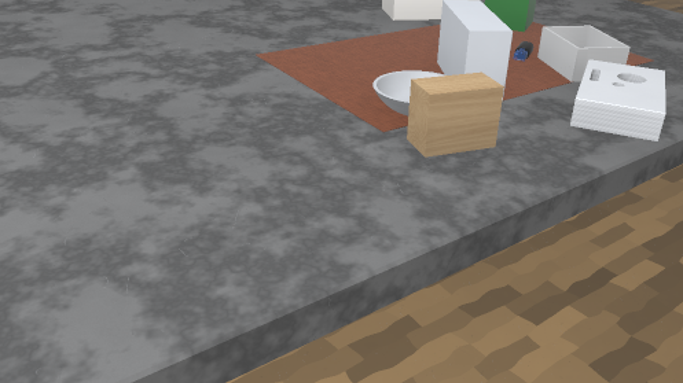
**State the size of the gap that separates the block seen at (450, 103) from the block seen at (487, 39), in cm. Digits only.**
6

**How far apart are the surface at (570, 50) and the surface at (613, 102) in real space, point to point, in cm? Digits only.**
12

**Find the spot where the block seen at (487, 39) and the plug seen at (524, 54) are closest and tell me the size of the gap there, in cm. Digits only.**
4

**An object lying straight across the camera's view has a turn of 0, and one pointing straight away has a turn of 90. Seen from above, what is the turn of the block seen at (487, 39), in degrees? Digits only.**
86

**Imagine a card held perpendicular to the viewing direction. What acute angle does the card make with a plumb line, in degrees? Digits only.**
30

